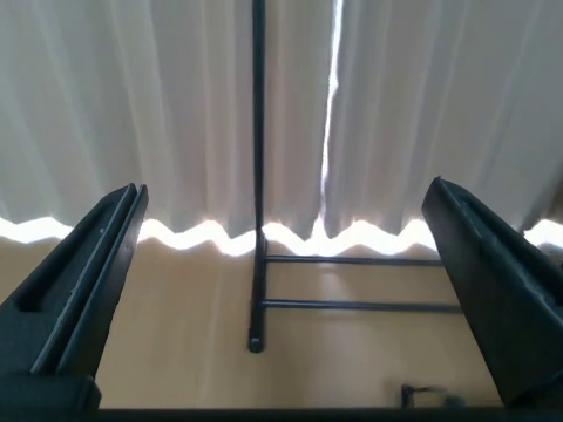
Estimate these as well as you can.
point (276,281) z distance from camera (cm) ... 111
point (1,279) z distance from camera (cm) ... 109
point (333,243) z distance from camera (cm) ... 122
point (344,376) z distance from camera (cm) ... 88
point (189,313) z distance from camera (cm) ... 102
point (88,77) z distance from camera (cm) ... 95
